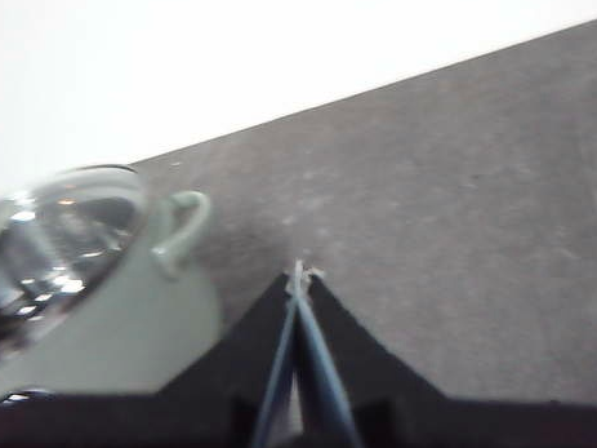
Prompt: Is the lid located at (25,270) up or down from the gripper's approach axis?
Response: down

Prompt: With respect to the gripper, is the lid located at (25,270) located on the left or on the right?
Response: left

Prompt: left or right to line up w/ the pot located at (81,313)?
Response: left

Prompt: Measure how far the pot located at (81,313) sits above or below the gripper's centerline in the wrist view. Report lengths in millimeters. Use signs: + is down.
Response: 120

